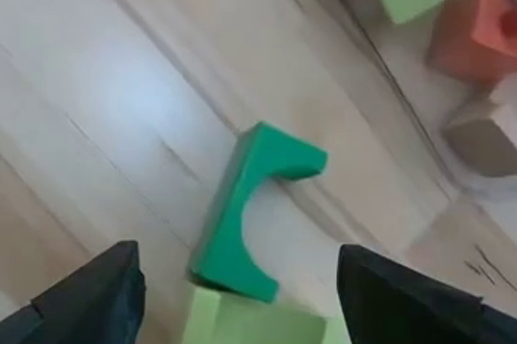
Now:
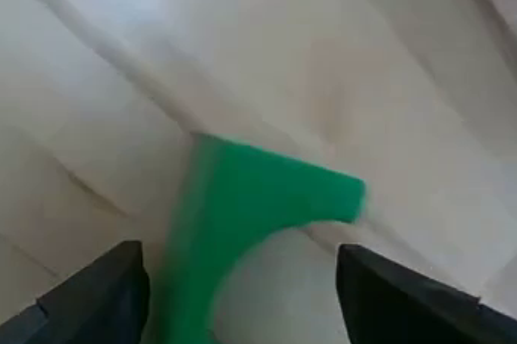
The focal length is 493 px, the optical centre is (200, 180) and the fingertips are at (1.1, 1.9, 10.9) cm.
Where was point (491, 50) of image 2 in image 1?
[402, 114]
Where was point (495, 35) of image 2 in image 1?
[403, 105]
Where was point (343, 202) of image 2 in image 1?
[314, 156]
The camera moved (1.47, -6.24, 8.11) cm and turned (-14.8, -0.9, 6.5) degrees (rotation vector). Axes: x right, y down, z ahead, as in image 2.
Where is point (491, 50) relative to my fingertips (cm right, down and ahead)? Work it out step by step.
In image 1: (402, 114)
Lens distortion: small
Corrected for the turn = (402, 114) rotated by (14.8, 0.9, -6.5) degrees = (410, -50)
Parallax in y = -50 - 50 = -100 px
Pixels from centre = -50 - 180 = -230 px
Depth = (focal length * move down - pixels from centre * move ahead) / parallax = (493 * (-6.24) - (-230) * 8.11) / (-100) = (-3076.32 - (-1865.3)) / (-100) = -1211.02 / (-100) = 12.1 cm
Right of the camera = (x - centre x) * depth / focal length = (491 - 200) * 12.1 / 493 = 7.1 cm
Down from the camera = (y - centre y) * depth / focal length = (50 - 180) * 12.1 / 493 = -3.2 cm
From the fingertips = (right, down, depth) - fingertips = (7.1, -3.2, 12.1) - (1.1, 1.9, 10.9) = (6.0, -5.1, 1.2) cm
Would the fingertips close on that exact spot? no
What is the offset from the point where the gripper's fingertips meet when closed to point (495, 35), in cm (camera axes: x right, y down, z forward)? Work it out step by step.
In image 1: (403, 105)
Lens distortion: small
Corrected for the turn = (403, 105) rotated by (14.8, 0.9, -6.5) degrees = (411, -61)
Parallax in y = -61 - 35 = -96 px
Pixels from centre = -61 - 180 = -241 px
Depth = (focal length * move down - pixels from centre * move ahead) / parallax = (493 * (-6.24) - (-241) * 8.11) / (-96) = (-3076.32 - (-1954.51)) / (-96) = -1121.81 / (-96) = 11.7 cm
Right of the camera = (x - centre x) * depth / focal length = (495 - 200) * 11.7 / 493 = 7.0 cm
Down from the camera = (y - centre y) * depth / focal length = (35 - 180) * 11.7 / 493 = -3.4 cm
From the fingertips = (right, down, depth) - fingertips = (7.0, -3.4, 11.7) - (1.1, 1.9, 10.9) = (5.9, -5.3, 0.8) cm
Would the fingertips close on that exact spot? no
